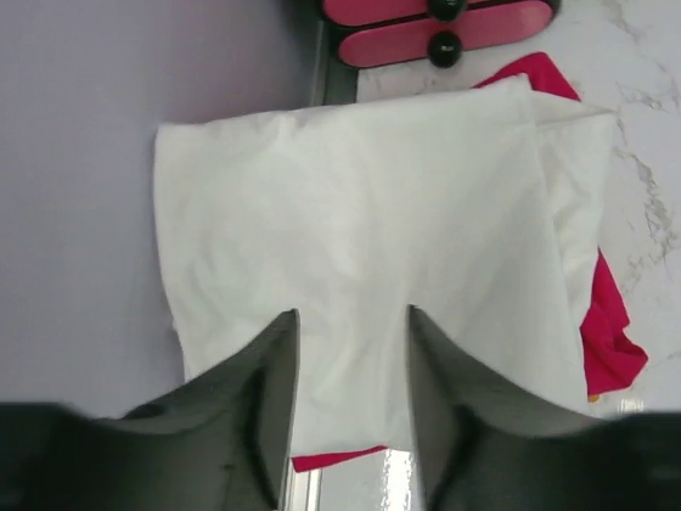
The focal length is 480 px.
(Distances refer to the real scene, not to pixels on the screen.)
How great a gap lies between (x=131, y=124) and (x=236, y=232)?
0.245ft

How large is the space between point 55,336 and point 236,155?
0.415 ft

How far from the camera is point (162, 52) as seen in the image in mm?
230

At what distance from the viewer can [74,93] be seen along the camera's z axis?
0.578ft

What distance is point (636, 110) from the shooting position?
15.69 inches

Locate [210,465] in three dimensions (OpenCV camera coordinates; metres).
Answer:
(-0.016, 0.026, 0.058)

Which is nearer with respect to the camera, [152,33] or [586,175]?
[152,33]

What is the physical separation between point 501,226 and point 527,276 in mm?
31

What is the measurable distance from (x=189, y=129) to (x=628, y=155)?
13.89 inches

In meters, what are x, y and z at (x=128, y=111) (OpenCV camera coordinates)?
(-0.091, -0.062, 0.207)

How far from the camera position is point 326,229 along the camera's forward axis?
0.871ft

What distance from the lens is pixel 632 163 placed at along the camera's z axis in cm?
39.2

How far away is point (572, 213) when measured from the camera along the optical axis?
267 millimetres

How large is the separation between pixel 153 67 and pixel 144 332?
0.12 meters

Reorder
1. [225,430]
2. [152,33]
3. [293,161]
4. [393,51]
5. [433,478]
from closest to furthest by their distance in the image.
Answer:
[225,430]
[433,478]
[152,33]
[293,161]
[393,51]

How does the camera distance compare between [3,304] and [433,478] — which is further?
[3,304]

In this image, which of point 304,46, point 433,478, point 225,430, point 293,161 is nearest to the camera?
point 225,430

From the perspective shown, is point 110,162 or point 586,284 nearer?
point 110,162

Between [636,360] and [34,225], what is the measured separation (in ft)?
1.07

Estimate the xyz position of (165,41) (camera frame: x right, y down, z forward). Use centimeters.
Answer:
(-8.5, -10.3, 23.3)

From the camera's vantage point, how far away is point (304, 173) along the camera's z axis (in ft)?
0.85

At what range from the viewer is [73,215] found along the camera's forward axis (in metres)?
0.18

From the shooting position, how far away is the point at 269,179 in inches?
10.18
